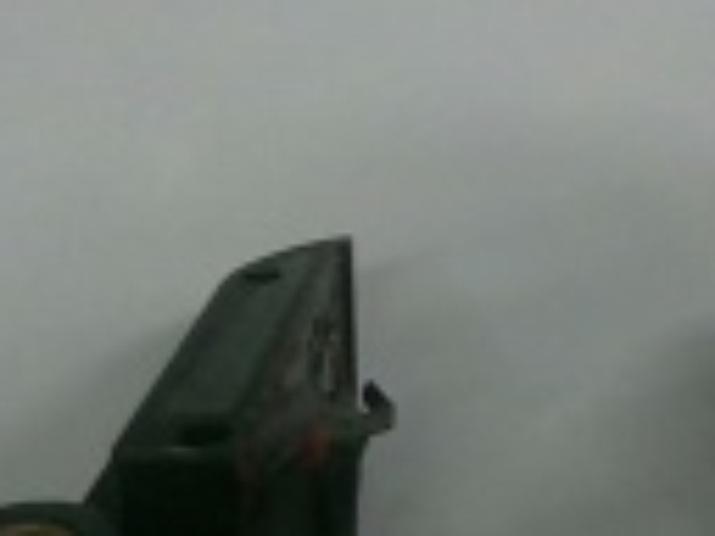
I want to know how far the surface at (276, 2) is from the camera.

~6.3 inches.

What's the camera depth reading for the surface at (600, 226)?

~5.7 inches.

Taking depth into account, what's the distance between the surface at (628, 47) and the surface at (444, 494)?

~2.4 inches.

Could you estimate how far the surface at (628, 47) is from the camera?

~6.1 inches.

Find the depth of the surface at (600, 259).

~5.7 inches.

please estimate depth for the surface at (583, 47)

~6.1 inches.

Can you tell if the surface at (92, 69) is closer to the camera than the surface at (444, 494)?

Nope.

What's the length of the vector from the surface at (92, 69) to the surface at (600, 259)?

~2.7 inches.

